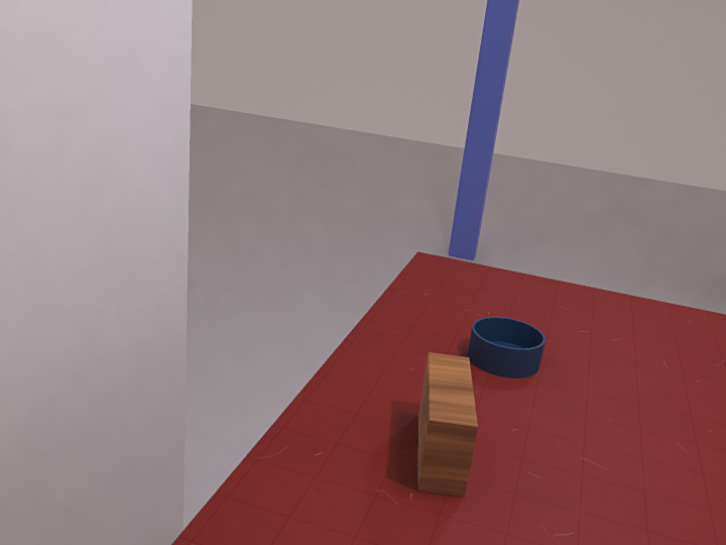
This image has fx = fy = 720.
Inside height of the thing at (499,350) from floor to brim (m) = 0.026
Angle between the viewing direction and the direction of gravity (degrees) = 69
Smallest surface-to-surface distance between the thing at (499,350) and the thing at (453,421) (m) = 0.094
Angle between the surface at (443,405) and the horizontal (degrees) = 0
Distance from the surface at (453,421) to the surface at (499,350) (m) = 0.194
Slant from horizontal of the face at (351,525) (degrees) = 0
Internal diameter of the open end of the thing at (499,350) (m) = 0.065
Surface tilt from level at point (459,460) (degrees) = 90
